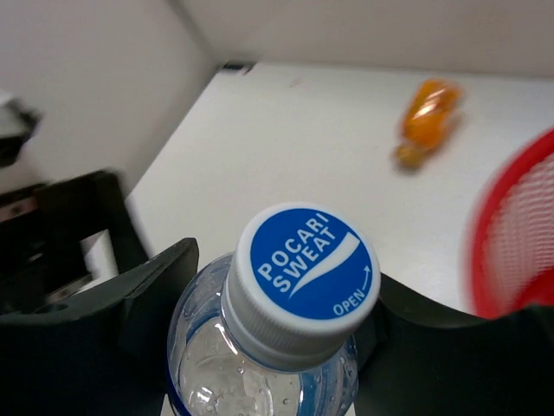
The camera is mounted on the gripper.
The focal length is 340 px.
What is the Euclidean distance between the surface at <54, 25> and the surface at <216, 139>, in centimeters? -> Looks like 35.6cm.
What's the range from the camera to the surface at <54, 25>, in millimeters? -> Maybe 616mm.
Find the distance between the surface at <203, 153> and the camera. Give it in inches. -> The depth is 29.4in.
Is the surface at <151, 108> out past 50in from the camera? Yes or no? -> No
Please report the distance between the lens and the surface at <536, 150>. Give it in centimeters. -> Looks like 23.0cm.
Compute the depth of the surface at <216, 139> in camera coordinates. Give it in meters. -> The depth is 0.749m.
